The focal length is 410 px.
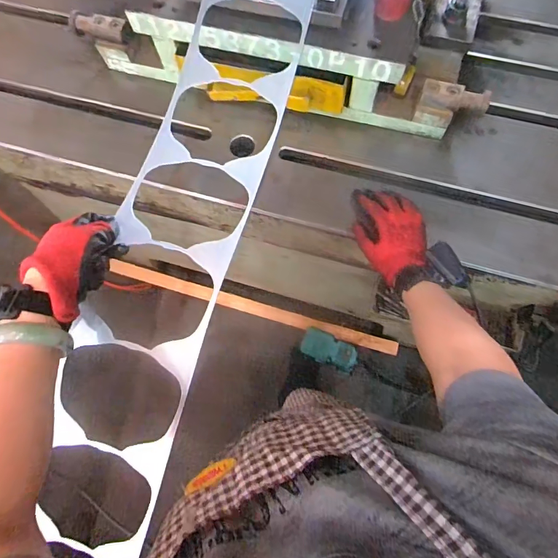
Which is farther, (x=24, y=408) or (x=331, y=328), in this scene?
(x=331, y=328)

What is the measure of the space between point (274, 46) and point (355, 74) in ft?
0.429

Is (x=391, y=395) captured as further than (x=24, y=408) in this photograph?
Yes

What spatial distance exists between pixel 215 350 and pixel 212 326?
0.083 metres

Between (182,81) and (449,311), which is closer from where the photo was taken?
(449,311)

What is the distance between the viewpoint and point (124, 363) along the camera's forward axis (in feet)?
1.535

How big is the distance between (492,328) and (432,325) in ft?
1.675

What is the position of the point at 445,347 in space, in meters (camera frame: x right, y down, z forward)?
(0.194, 0.080, 0.474)

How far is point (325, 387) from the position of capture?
4.597 feet

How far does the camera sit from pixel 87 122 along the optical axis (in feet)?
2.497

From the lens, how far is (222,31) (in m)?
0.630

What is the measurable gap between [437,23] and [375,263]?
17.06 inches

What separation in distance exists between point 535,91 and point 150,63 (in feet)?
2.258

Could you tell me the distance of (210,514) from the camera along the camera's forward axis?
29.6cm

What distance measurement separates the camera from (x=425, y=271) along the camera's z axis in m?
0.592

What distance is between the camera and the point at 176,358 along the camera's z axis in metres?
0.460

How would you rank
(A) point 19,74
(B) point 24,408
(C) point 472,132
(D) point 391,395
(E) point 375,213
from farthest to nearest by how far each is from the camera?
(D) point 391,395, (A) point 19,74, (C) point 472,132, (E) point 375,213, (B) point 24,408

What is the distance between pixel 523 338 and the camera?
0.817 m

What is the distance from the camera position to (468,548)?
0.704ft

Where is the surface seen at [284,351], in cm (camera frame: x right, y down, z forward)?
(1.9, 25.5, 143.1)

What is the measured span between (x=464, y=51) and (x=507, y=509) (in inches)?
29.40

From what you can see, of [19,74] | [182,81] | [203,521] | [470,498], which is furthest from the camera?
[19,74]

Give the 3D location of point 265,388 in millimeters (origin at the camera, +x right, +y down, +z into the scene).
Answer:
(-46, 376, 1395)
